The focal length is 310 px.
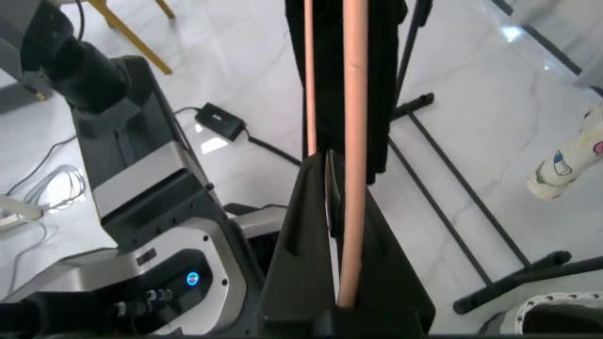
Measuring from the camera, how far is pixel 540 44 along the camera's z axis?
1348 millimetres

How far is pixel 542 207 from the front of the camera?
1.060 m

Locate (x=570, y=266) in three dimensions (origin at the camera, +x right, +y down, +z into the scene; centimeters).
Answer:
(63.7, 22.4, 70.7)

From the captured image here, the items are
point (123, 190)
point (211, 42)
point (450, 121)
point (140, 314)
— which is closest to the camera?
point (140, 314)

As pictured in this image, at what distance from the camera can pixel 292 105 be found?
1.362m

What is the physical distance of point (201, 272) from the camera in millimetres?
386

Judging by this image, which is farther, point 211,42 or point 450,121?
point 211,42

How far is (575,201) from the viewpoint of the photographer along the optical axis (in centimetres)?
105.9

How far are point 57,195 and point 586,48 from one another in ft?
7.418

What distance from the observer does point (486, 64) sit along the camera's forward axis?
1.351 metres

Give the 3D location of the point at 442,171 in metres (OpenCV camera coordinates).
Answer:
(0.546, 0.004, 1.158)

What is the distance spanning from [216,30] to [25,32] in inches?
55.44

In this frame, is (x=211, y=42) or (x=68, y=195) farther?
(x=211, y=42)

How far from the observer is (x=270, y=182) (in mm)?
1207

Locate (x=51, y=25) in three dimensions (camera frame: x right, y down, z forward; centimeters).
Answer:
(-30.6, -17.9, 37.2)

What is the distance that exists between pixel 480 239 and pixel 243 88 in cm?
114.5

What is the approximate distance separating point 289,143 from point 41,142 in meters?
1.185

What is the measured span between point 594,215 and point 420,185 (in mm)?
578

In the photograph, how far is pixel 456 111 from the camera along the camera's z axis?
4.154 ft

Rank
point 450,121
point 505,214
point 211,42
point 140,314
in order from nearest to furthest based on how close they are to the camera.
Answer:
1. point 140,314
2. point 505,214
3. point 450,121
4. point 211,42

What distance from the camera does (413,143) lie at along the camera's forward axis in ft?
4.007

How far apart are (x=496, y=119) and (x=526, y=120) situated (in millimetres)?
113

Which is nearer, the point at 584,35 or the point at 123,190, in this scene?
the point at 123,190
